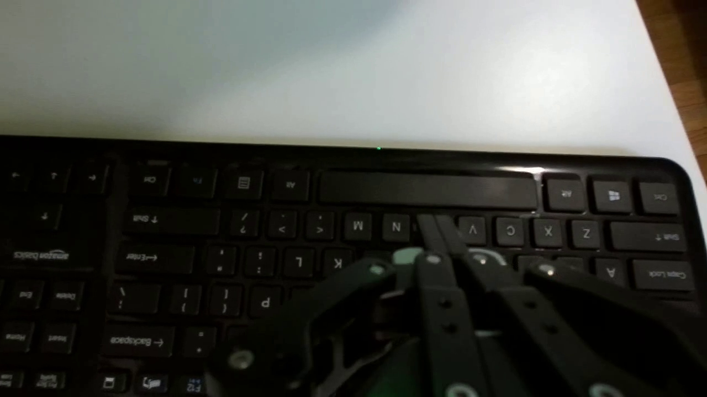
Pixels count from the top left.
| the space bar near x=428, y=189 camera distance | 8.2 inches |
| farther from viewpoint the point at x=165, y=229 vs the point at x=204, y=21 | the point at x=204, y=21 |
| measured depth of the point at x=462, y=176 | 8.3 inches |
